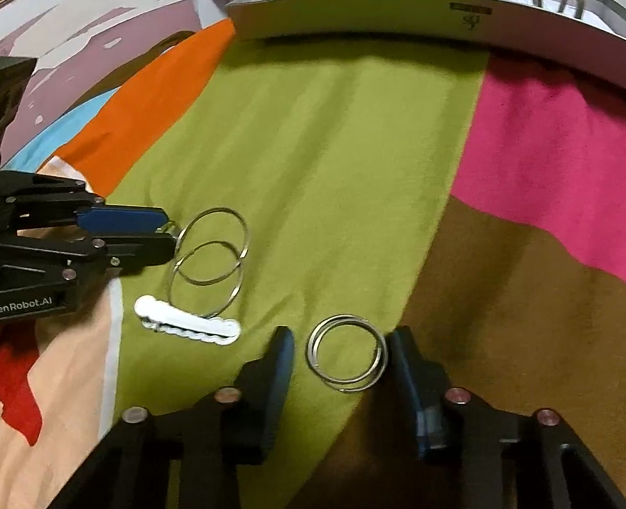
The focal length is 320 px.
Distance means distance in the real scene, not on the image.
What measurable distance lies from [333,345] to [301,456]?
4.4 cm

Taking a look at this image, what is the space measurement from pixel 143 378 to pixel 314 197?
11.4 centimetres

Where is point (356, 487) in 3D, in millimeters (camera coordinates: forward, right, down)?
(79, 12, 74)

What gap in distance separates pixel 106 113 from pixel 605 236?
0.383 meters

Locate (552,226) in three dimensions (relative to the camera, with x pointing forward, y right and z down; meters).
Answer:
(0.102, 0.098, -0.012)

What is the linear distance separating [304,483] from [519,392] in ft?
0.253

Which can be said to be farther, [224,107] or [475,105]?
[224,107]

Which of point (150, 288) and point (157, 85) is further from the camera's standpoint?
point (157, 85)

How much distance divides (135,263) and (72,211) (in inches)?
2.50

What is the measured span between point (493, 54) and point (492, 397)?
179mm

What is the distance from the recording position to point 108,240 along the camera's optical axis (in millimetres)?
131

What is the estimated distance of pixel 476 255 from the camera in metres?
0.114

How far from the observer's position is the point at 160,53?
79.0 cm

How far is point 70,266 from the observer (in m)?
0.112

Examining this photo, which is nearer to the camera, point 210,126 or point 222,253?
point 222,253

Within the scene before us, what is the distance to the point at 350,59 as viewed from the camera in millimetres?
171

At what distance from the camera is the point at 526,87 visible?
12.3cm

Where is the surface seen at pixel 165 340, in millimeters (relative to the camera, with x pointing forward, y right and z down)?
(128, -67, 38)

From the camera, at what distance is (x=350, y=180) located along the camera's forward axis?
0.145 meters

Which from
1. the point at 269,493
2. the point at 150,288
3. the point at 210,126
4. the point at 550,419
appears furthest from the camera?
the point at 210,126

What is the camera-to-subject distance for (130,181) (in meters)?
0.189

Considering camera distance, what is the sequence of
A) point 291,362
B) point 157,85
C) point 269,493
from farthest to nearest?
1. point 157,85
2. point 291,362
3. point 269,493

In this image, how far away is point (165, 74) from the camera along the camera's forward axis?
246mm
